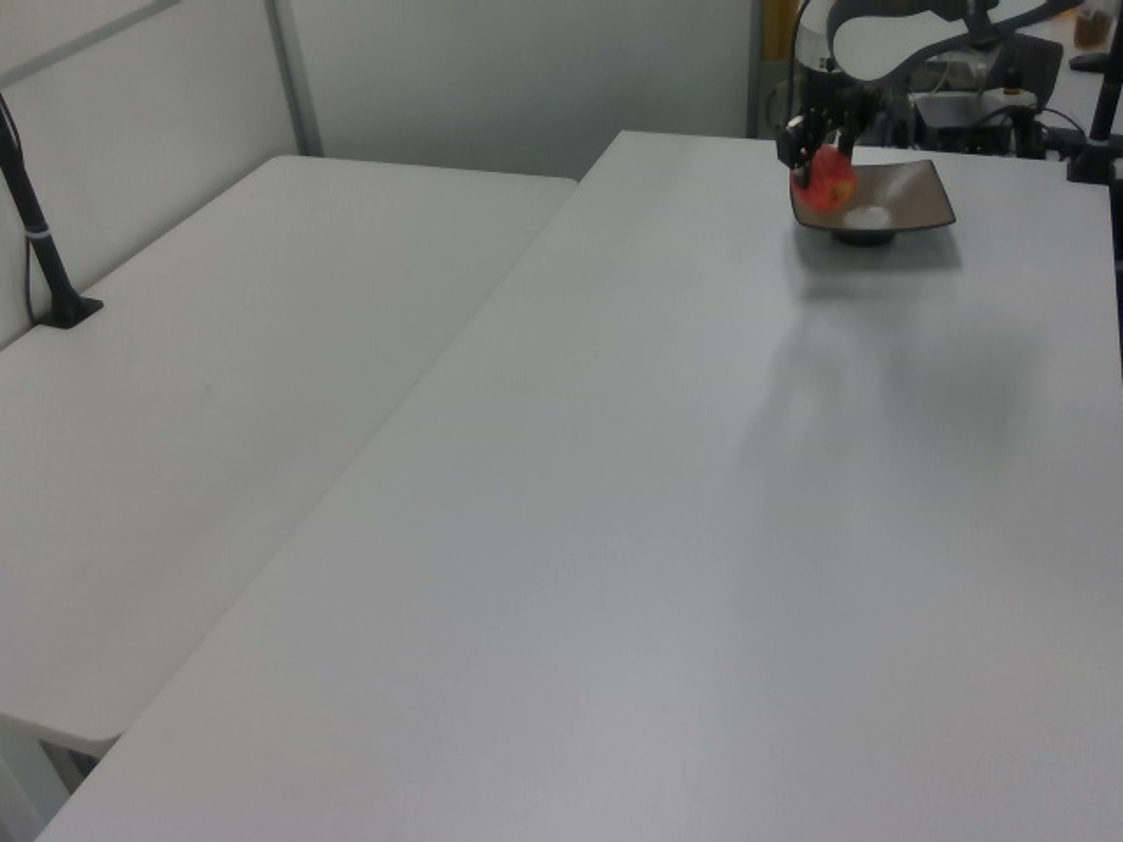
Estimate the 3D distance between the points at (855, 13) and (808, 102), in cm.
21.9
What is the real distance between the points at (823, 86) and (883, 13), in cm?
20.5
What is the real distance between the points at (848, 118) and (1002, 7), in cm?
33.4
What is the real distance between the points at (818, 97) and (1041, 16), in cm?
31.6
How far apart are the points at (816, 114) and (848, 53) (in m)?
0.211
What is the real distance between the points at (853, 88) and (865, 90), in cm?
7.6
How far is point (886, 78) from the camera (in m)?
1.058
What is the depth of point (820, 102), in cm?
123.9
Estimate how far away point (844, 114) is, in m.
1.276
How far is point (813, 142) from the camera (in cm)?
129.1
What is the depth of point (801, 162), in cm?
131.2
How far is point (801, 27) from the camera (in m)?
1.186
